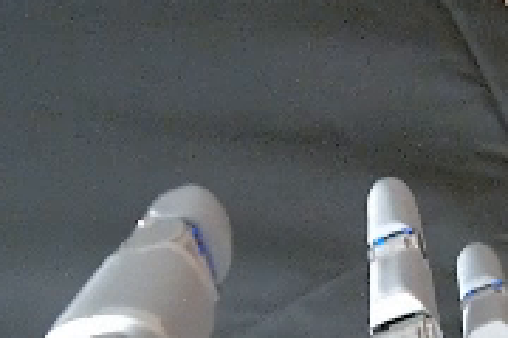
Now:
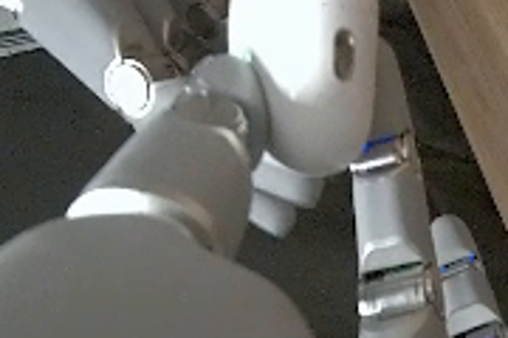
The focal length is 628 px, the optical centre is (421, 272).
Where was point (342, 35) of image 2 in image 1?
moved
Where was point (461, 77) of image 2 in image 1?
out of view
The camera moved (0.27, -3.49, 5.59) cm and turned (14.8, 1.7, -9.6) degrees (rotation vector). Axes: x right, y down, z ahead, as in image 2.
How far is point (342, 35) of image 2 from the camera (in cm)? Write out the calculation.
Match in image 1: it moved, so can't triangulate
Estimated depth ≈ 12.1 cm
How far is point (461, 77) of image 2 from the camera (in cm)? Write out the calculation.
Match in image 1: out of view, so can't triangulate
Estimated depth ≈ 61.0 cm
